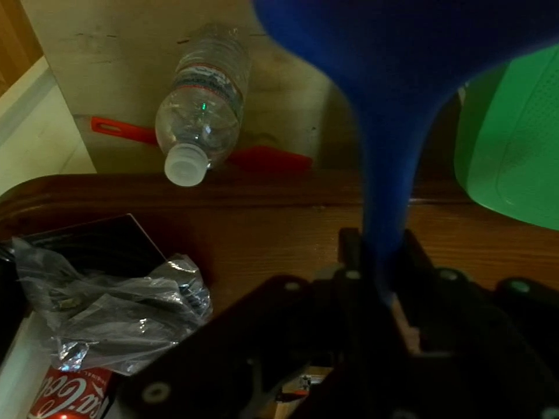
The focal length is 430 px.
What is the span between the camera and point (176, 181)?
0.303 meters

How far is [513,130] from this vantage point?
0.806 ft

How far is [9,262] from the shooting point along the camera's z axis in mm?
416

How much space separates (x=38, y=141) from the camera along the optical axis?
33.15 inches

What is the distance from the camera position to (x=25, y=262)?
390 mm

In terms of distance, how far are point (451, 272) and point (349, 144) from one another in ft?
1.312

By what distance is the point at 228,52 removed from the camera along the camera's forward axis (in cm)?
38.7

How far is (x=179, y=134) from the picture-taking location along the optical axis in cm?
30.6

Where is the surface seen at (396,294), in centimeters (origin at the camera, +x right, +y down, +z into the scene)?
(4.2, 3.1, 15.3)

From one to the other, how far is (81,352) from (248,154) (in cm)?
27.7

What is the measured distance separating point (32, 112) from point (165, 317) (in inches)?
26.04

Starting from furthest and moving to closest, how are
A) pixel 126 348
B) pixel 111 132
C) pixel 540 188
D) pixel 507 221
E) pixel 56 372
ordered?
pixel 111 132, pixel 56 372, pixel 126 348, pixel 507 221, pixel 540 188

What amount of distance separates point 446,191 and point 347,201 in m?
0.087

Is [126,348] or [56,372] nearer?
[126,348]

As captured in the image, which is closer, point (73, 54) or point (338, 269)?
point (338, 269)

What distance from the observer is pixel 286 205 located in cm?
37.7

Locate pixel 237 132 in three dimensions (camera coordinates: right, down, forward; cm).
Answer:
(-3.3, -6.2, 34.4)

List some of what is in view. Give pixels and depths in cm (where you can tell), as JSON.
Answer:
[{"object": "red can", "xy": [69, 393], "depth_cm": 44.7}, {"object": "clear plastic bag", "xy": [117, 319]}, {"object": "spoon", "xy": [392, 117], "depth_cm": 11.6}, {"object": "dark brown counter", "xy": [269, 232], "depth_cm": 40.0}]
